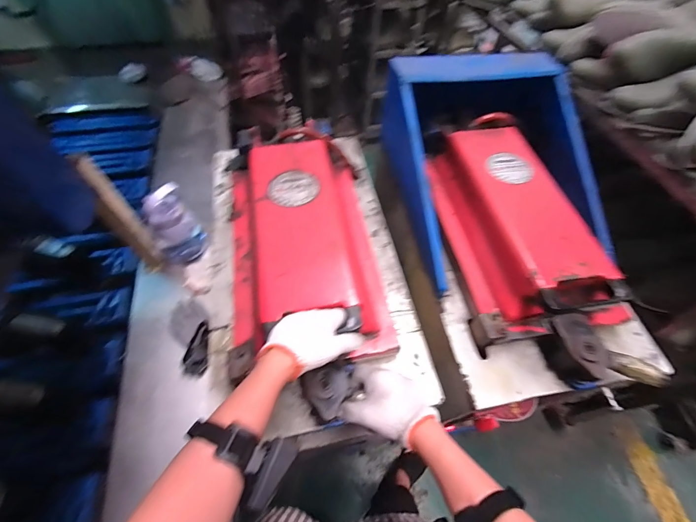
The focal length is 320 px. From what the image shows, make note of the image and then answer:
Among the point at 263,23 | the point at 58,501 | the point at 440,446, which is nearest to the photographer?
the point at 440,446

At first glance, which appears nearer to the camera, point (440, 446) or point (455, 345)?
point (440, 446)

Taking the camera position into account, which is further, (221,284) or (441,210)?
(441,210)

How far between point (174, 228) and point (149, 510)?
630 millimetres

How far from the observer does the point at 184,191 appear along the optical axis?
105.5 centimetres

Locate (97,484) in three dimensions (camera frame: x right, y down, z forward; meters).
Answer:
(-0.488, 0.435, 0.628)

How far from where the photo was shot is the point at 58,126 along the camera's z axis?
112.7 centimetres

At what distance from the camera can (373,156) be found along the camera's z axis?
106.4 centimetres

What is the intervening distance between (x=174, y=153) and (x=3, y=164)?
0.67m

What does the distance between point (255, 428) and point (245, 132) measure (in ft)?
2.14

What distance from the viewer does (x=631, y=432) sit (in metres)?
1.34

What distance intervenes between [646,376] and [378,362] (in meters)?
0.44

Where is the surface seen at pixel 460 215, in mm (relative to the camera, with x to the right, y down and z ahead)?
(249, -100, 712)

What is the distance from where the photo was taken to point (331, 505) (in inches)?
46.94

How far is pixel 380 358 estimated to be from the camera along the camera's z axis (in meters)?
0.59

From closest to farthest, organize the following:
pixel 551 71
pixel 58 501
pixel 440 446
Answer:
pixel 440 446 → pixel 58 501 → pixel 551 71

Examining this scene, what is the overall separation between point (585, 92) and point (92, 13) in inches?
73.98

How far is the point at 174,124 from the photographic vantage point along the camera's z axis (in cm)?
112.9

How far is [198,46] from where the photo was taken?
1.50 m

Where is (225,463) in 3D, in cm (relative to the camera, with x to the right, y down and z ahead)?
(-12.2, 20.2, 32.1)

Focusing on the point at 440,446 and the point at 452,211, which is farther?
the point at 452,211

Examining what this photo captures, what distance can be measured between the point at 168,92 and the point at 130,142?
0.29 m

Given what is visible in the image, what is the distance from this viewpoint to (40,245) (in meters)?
0.74
